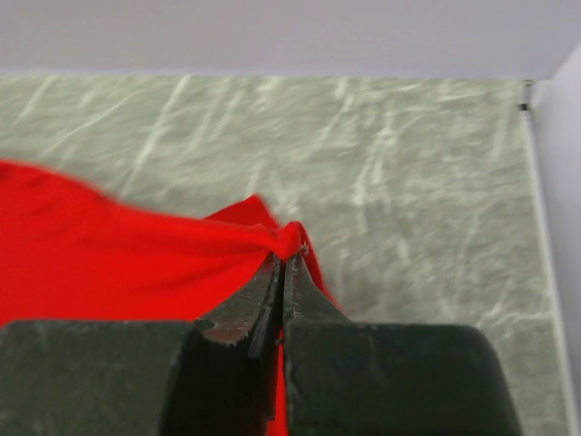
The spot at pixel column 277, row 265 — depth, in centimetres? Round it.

about 13 cm

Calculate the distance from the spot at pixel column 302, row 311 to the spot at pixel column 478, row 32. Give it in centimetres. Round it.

about 32 cm

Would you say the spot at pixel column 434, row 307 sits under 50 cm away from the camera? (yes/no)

yes

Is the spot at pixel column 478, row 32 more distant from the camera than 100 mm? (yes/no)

yes

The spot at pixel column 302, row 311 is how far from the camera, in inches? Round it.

about 3 in

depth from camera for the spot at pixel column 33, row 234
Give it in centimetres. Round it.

about 31 cm

